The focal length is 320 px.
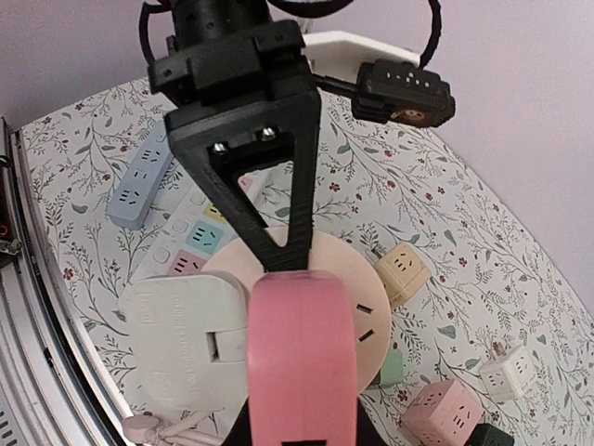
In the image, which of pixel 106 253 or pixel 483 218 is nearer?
pixel 106 253

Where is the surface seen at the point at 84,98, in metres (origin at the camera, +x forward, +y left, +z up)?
(0.445, 0.379, 0.217)

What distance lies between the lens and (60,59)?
393 mm

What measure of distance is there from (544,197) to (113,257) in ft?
2.381

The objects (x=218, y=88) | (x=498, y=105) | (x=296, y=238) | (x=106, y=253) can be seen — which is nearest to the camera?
(x=218, y=88)

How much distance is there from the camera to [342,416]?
0.057 metres

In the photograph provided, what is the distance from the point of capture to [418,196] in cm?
50.3

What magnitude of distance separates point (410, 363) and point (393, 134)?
0.422 metres

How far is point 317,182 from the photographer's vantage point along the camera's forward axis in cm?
46.1

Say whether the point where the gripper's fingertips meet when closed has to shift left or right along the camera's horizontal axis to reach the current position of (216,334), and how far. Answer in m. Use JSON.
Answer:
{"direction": "left", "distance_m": 0.034}

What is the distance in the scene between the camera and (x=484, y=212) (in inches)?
20.98

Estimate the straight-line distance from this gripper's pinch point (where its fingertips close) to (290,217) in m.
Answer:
0.064

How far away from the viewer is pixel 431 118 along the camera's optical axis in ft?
0.486

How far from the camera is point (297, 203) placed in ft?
0.415

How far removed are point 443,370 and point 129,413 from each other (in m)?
0.367

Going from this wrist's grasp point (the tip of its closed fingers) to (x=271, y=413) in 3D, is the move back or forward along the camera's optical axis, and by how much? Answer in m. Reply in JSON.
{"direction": "back", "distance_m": 0.036}

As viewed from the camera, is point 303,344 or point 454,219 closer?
point 303,344

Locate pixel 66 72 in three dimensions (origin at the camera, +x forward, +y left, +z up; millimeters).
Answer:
(418, 417, 268)

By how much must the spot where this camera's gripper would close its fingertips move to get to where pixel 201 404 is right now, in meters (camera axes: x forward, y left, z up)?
(0.024, 0.043, -0.027)

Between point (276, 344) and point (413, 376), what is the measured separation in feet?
1.137

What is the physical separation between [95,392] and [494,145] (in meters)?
0.742

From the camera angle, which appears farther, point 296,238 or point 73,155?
point 73,155

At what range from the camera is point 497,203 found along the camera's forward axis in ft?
1.846

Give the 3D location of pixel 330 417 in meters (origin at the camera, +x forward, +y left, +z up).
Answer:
(0.057, -0.007, -0.041)

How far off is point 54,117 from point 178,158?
0.493 m

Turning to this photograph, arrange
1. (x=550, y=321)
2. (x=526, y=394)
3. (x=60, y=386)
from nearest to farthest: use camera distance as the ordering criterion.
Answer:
(x=60, y=386) < (x=526, y=394) < (x=550, y=321)

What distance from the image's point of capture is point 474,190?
0.560 metres
